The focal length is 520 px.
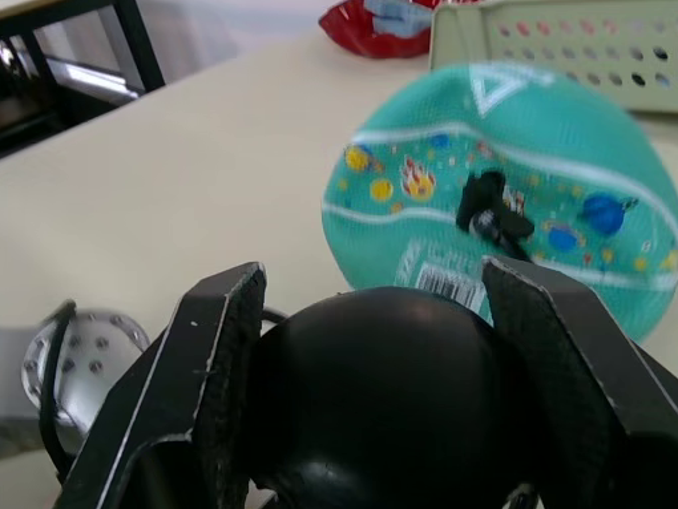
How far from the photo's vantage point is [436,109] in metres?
0.268

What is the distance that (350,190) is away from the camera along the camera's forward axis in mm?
292

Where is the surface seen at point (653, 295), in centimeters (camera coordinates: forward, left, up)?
(21.7, -13.0, -1.7)

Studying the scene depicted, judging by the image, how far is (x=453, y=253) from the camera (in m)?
0.244

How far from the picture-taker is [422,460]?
0.065m

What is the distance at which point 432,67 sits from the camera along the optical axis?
0.540 meters

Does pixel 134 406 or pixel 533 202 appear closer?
pixel 134 406

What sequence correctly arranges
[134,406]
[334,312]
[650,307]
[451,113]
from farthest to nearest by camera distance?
[451,113]
[650,307]
[334,312]
[134,406]

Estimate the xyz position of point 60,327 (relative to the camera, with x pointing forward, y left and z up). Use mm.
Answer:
(232, 128, -33)

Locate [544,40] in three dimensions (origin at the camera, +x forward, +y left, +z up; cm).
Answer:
(47.2, -18.7, 19.6)

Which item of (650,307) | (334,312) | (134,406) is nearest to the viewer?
(134,406)

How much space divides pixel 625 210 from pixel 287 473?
20.1 cm

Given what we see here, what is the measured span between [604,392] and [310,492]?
0.037m

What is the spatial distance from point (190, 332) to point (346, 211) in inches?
8.92

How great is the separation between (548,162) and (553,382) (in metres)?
0.182

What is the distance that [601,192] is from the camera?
0.220m

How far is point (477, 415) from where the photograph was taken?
0.225 ft

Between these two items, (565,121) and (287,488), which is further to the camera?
(565,121)

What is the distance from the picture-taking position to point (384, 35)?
0.679 meters

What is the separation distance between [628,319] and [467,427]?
18.6 centimetres

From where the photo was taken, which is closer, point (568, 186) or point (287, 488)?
point (287, 488)

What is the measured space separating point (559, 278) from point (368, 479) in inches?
1.61

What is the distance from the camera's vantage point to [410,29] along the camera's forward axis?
2.181 feet
